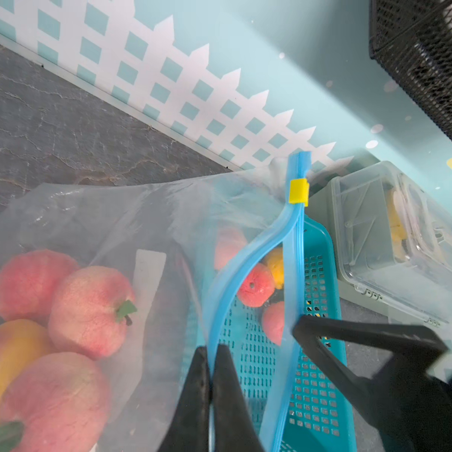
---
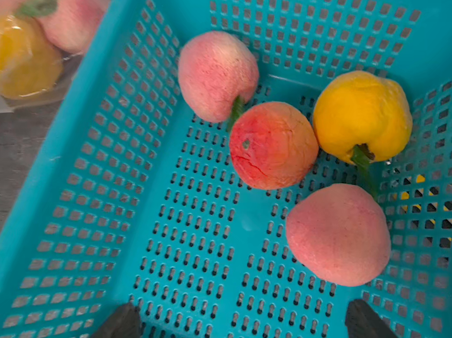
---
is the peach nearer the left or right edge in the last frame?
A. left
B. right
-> B
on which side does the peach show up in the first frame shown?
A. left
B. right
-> A
